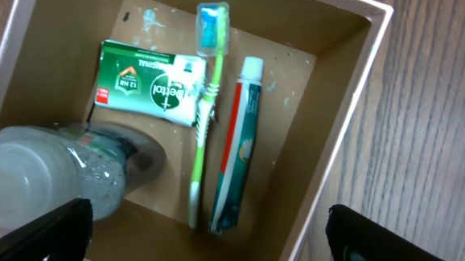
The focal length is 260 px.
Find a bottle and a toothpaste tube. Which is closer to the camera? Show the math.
Bottle: pixel (43, 166), depth ~ 11.8 cm
Toothpaste tube: pixel (240, 138), depth ~ 20.6 cm
Compare the depths: 11.8 < 20.6
Closer to the camera: bottle
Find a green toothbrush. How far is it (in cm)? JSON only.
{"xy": [211, 33], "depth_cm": 18.7}
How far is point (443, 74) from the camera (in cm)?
21.6
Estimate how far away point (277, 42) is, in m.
0.226
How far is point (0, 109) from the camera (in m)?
0.151
